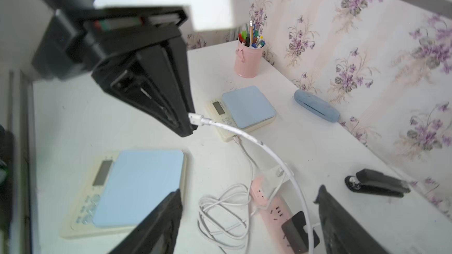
Input: In the camera image, is it false that the black stapler isn't on the pink power strip's right?
Output: yes
Input: Moving rightward in the image from the pink power strip, is the gripper heading toward or away from the black stapler?
Output: toward
